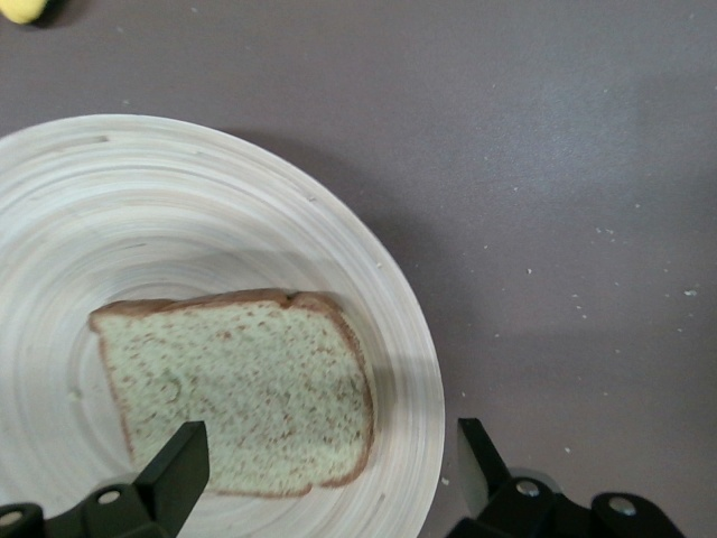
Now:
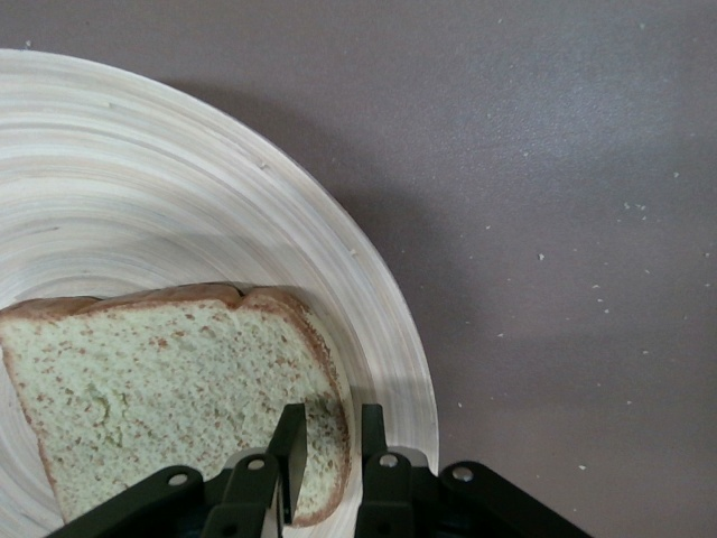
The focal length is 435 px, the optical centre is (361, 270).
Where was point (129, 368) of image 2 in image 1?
[199, 355]
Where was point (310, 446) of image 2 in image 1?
[342, 419]
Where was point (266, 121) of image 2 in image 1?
[308, 161]
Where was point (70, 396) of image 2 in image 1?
[150, 378]
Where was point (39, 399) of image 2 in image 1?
[125, 380]
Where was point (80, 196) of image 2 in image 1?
[165, 220]
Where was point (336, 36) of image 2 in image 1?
[365, 96]
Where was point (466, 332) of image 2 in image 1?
[468, 332]
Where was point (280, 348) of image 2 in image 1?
[321, 339]
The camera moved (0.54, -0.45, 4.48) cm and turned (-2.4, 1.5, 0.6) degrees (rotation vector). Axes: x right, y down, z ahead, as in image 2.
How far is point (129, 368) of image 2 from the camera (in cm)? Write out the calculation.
In image 1: (199, 355)
Lens distortion: small
Without the rotation = (199, 355) rotated by (2.4, -1.5, -0.6) degrees = (188, 339)
Disparity in x = 188 - 129 = 59 px
Pixels from centre = 188 - 361 = -173 px
Depth = (focal length * move right - pixels from centre * move ahead) / disparity = (435 * 0.54 - (-173) * 4.48) / 59 = (234.9 - (-775.04)) / 59 = 1009.94 / 59 = 17.1 cm
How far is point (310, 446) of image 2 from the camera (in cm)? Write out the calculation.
In image 1: (342, 419)
Lens distortion: small
Without the rotation = (342, 419) rotated by (2.4, -1.5, -0.6) degrees = (332, 399)
Disparity in y = 399 - 446 = -47 px
Pixels from centre = 399 - 270 = 129 px
Depth = (focal length * move down - pixels from centre * move ahead) / disparity = (435 * (-0.45) - 129 * 4.48) / (-47) = (-195.75 - 577.92) / (-47) = -773.67 / (-47) = 16.5 cm
